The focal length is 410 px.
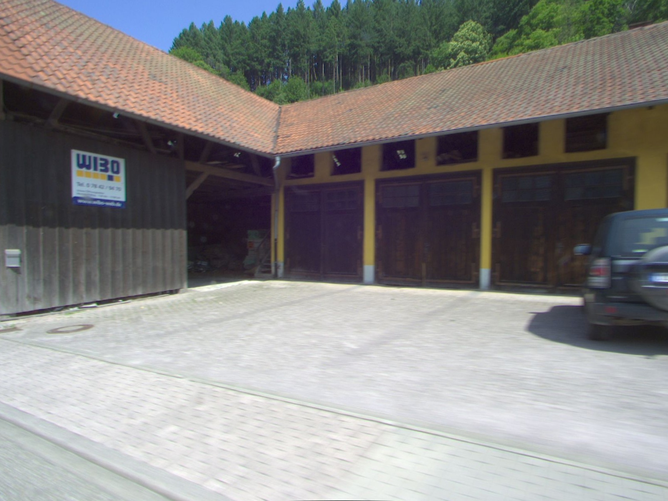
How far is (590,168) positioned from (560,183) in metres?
0.77

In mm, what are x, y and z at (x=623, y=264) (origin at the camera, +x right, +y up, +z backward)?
(3822, -172, -5347)

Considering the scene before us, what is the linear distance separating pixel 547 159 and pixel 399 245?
4937 mm

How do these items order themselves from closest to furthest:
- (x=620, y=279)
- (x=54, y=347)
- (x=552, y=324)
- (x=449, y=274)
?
1. (x=620, y=279)
2. (x=54, y=347)
3. (x=552, y=324)
4. (x=449, y=274)

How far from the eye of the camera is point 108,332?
7.67 meters

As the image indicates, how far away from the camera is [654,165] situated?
10.0 metres

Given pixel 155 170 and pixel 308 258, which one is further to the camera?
pixel 308 258

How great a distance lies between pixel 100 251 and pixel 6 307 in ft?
7.53

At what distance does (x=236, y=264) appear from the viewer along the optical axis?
70.8ft

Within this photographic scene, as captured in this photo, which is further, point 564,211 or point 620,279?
point 564,211

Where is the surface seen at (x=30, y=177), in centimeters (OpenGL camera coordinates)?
(-670, 154, -918)

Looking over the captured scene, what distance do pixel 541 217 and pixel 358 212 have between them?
5791 mm

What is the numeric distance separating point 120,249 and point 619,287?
1096cm

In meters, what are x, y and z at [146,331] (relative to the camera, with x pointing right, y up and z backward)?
(-3.51, -1.46, -7.73)

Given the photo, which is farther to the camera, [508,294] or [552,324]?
[508,294]

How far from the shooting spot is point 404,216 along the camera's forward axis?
531 inches

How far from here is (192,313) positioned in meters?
9.44

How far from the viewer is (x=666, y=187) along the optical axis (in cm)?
988

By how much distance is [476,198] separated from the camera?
12.3m

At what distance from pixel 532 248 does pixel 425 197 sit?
11.5ft

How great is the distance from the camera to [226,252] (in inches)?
919

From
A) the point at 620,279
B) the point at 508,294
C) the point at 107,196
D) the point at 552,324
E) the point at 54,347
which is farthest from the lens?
the point at 508,294

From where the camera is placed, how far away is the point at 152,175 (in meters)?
11.7
